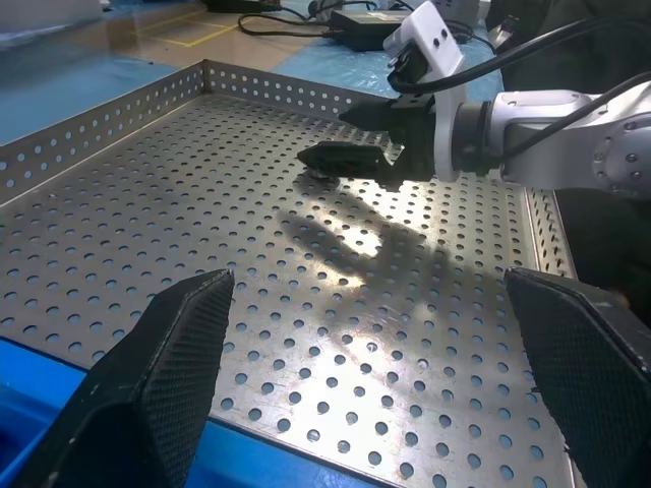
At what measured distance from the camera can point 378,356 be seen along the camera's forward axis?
0.227m

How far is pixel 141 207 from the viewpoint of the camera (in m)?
0.320

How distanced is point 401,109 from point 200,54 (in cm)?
48.9

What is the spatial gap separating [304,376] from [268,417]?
29 millimetres

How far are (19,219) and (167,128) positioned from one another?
0.185 m

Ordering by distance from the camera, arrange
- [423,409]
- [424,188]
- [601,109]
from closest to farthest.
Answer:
[423,409]
[601,109]
[424,188]

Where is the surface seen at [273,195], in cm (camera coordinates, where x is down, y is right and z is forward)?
(-4.3, -4.2, 34.8)

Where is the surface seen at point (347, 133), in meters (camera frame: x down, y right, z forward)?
(-0.130, 0.030, 0.463)

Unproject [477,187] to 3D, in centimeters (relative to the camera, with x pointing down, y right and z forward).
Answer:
(-5.8, 15.4, 39.3)

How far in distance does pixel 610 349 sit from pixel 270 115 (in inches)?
18.60

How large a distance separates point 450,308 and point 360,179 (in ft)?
0.474

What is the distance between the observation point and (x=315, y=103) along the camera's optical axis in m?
0.497

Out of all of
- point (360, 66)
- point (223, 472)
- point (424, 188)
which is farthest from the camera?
point (360, 66)

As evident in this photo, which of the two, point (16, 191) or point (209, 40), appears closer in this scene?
point (16, 191)

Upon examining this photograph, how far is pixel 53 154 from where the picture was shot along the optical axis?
1.104ft

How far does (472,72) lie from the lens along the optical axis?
0.786ft

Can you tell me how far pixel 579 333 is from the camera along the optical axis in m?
0.073

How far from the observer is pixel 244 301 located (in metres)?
0.251

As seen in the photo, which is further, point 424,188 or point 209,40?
point 209,40

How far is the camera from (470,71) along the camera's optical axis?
0.240m

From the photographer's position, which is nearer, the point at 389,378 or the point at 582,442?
the point at 582,442

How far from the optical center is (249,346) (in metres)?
0.226

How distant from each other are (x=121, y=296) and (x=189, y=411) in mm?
198
